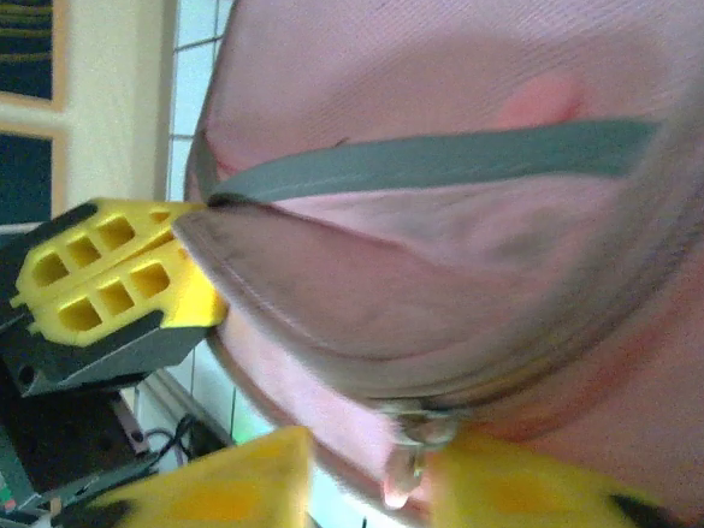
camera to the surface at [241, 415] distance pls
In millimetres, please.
472 millimetres.
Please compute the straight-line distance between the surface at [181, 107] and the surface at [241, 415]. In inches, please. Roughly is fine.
14 inches.
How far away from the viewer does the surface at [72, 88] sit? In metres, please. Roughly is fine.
0.58 metres.
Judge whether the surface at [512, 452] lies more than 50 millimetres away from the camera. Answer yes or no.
Yes.
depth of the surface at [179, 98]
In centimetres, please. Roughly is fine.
56 centimetres.
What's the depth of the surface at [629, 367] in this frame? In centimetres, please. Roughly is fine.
9 centimetres.
